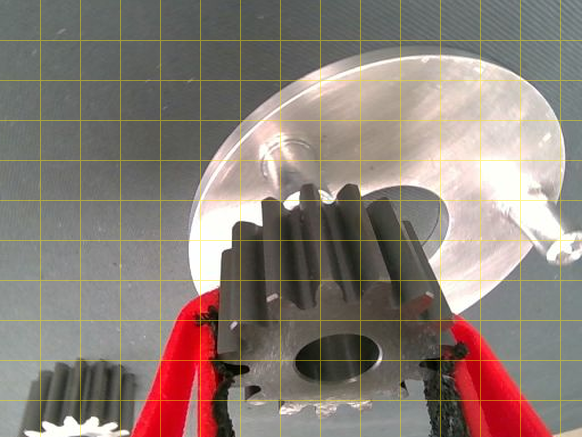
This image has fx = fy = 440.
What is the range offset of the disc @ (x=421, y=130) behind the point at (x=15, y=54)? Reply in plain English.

Along the optical axis, the disc @ (x=421, y=130) is offset behind the point at (x=15, y=54) by 3.2 cm.

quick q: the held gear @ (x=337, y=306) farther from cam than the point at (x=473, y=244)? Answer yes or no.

no

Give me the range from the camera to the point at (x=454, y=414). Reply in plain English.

In camera coordinates, the point at (x=454, y=414) has a depth of 7.5 cm.

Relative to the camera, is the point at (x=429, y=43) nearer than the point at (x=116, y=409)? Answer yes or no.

yes

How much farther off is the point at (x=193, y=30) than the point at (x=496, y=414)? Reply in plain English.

The point at (x=193, y=30) is more remote from the camera than the point at (x=496, y=414) by 3.8 cm.

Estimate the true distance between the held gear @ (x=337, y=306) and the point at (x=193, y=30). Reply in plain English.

The straight-line distance between the held gear @ (x=337, y=306) and the point at (x=193, y=30) is 7.7 cm.

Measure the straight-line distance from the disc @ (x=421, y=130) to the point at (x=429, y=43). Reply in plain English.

A string stretched from the disc @ (x=421, y=130) to the point at (x=429, y=43) would measure 2.5 cm.

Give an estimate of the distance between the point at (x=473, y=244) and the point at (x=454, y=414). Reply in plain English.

The real-world distance between the point at (x=473, y=244) and the point at (x=454, y=414) is approximately 10.8 cm.

